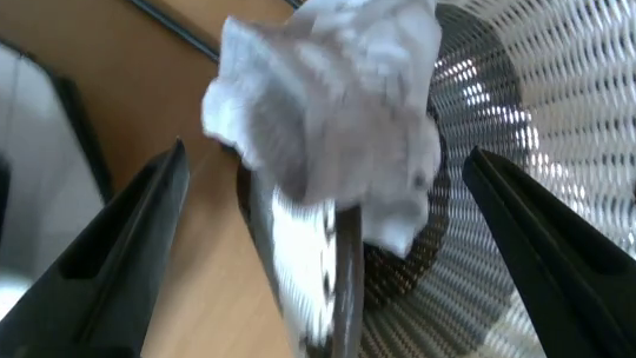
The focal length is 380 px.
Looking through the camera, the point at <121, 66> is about 22.7 in away.
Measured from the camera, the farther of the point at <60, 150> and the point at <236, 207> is the point at <236, 207>.
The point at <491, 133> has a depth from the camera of 20.3 in.
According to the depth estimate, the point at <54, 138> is 14.2 in from the camera.
